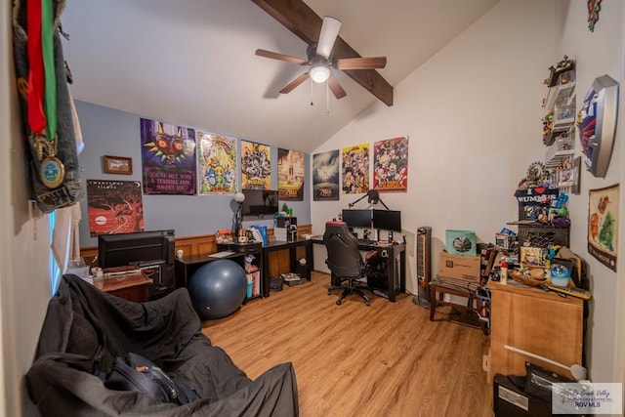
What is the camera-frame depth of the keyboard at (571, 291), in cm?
120.0
